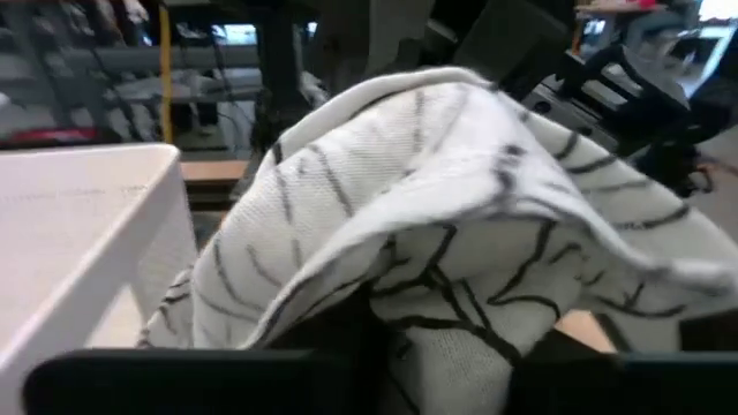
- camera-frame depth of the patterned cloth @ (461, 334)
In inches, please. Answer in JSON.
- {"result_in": 2.6}
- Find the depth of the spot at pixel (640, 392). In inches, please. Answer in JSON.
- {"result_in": 1.4}
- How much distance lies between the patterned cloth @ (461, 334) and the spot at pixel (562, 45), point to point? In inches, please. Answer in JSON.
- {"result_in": 3.8}
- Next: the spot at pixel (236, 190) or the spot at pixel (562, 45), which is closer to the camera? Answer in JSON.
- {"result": "spot at pixel (562, 45)"}
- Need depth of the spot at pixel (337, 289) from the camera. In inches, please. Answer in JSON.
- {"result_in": 2.7}
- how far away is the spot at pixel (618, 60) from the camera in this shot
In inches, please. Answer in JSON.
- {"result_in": 5.3}
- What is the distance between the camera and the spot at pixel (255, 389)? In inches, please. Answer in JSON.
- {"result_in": 1.4}
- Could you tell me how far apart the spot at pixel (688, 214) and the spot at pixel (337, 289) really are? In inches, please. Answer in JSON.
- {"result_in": 3.0}
